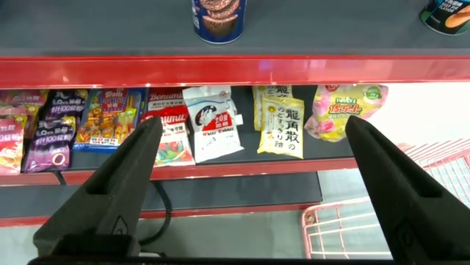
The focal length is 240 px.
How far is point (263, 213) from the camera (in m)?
1.091
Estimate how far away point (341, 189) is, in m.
1.118
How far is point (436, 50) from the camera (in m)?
0.344
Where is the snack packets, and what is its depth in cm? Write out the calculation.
Position in the image: (212, 132)
Edge pixels: (193, 125), (241, 117)
Apparent size = √((241 − 193)² + (125 − 117)²) = 49 px
True size ≈ 14.5 cm
Depth = focal length × true size ÷ apparent size = 240 × 14.5 ÷ 49 = 71.0 cm
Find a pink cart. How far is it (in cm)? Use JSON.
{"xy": [341, 227], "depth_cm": 104.6}
